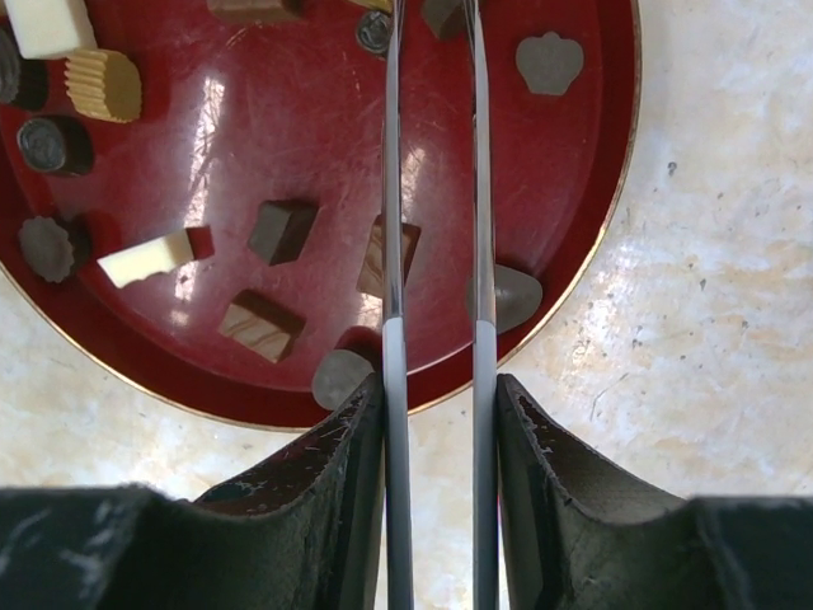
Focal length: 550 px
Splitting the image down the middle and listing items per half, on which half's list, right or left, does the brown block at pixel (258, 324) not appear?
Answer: right
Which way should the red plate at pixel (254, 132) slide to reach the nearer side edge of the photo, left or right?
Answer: left
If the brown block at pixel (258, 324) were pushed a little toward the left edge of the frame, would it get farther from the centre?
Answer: yes
